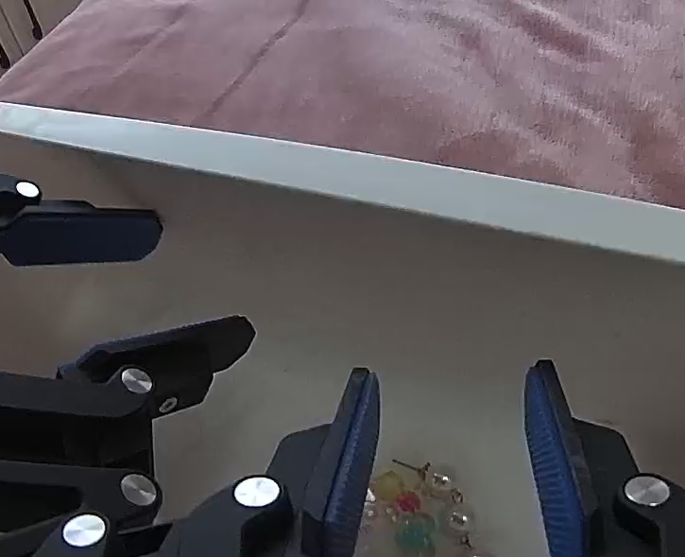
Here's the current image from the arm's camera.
Q1. In terms of distance from the camera, does the pearl earring at pixel <455, 493> exceed the spot at <282, 412>?
A1. no

Q2. Who's farther from the camera here, the spot at <682, 512> or the spot at <150, 200>?
A2. the spot at <150, 200>

Q3. Work out how far the spot at <525, 149> is from the camera's viewpoint. Give it in inches.
A3. 10.0 inches

Q4. I want to know how far the spot at <132, 503> is from the camera. Give it in inches.
A4. 3.8 inches

